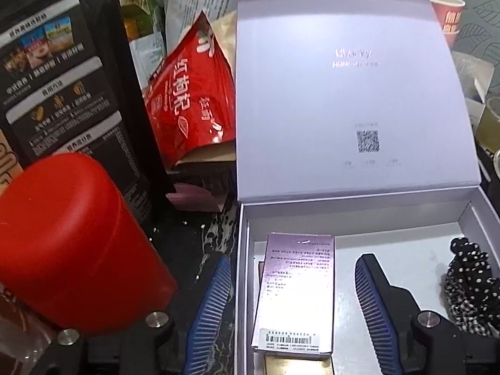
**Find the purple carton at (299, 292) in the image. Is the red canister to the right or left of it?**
left

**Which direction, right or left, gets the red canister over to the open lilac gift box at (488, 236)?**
right

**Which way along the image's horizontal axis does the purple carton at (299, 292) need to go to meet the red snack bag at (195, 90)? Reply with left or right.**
left

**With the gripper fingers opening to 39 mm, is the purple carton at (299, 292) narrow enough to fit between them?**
nope

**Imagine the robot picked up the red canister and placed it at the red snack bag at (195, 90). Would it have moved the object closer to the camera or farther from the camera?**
farther

